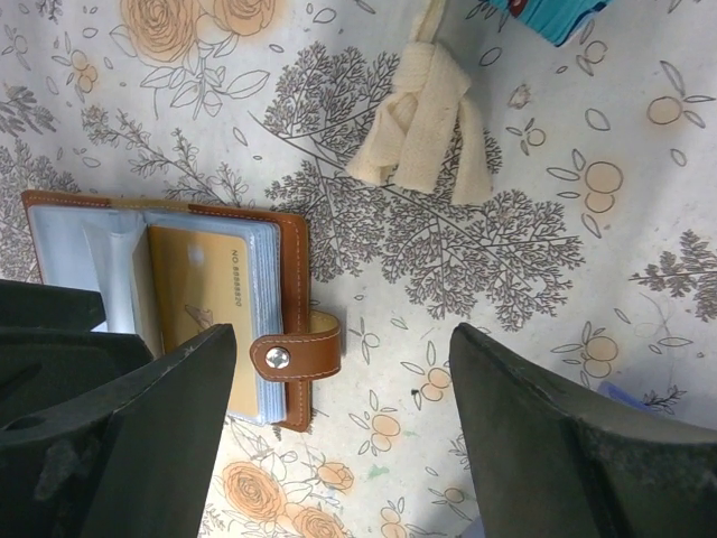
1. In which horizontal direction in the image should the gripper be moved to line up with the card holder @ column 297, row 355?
left
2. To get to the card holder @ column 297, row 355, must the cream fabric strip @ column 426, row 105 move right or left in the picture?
left
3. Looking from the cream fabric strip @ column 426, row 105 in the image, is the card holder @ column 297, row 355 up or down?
down
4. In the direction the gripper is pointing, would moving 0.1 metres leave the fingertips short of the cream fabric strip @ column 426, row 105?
no
